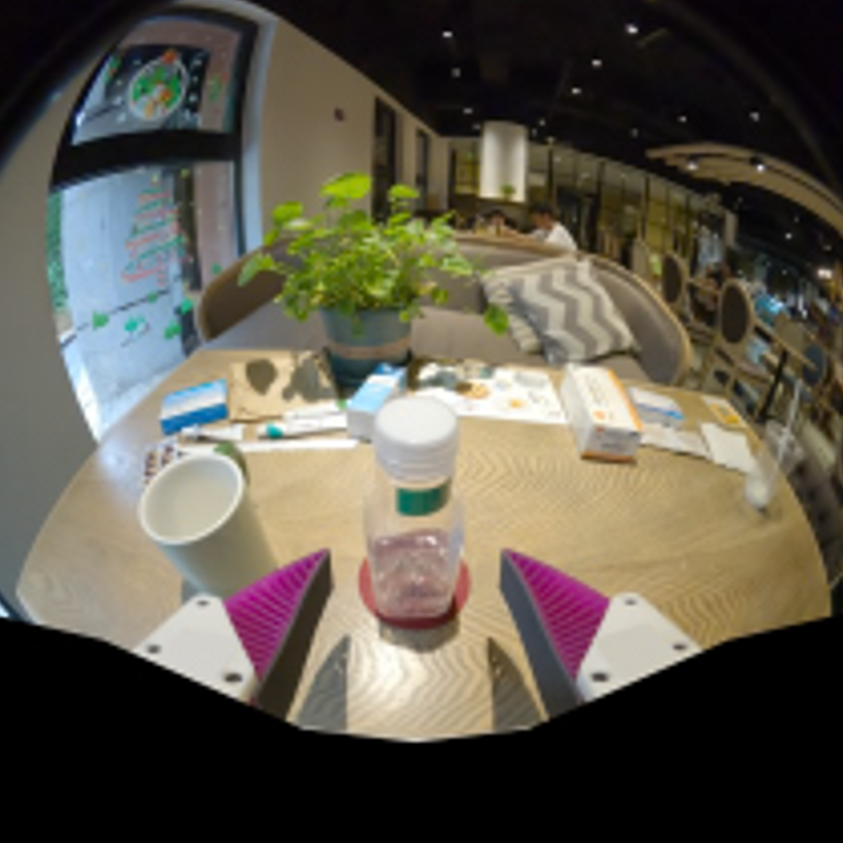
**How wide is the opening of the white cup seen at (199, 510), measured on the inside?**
8 cm

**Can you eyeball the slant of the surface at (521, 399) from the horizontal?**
1°

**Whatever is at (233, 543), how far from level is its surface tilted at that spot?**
89°

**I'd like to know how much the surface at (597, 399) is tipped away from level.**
1°

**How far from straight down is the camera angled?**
54°

